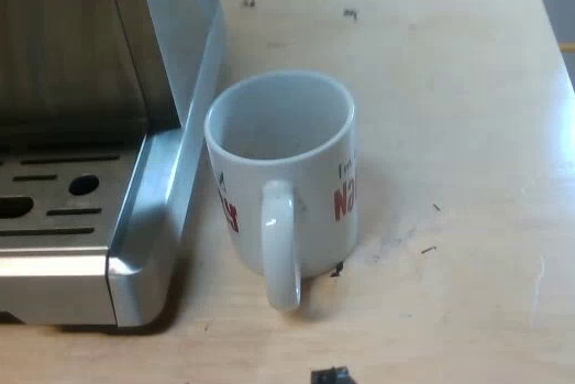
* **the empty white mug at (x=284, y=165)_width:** 7.8 cm
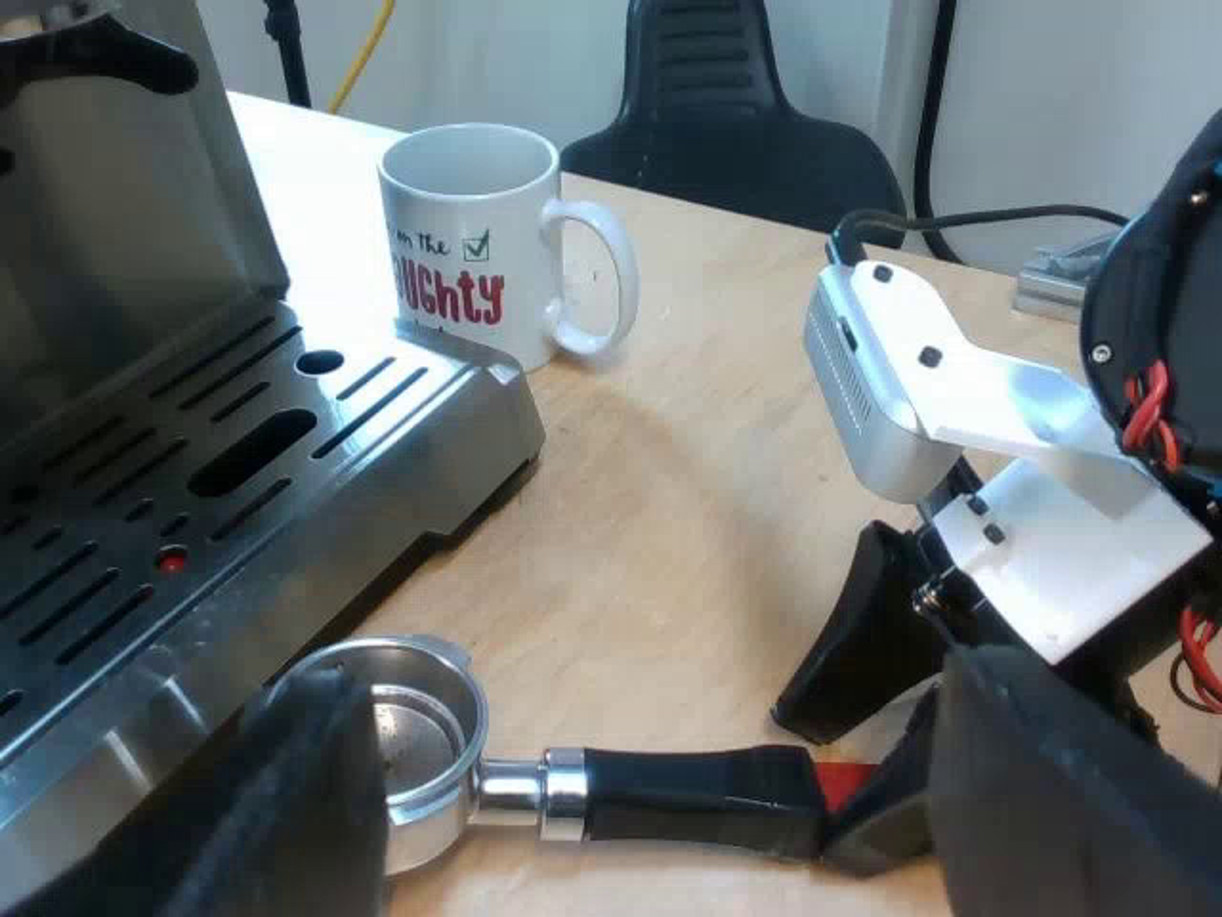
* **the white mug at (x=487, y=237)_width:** 10.5 cm
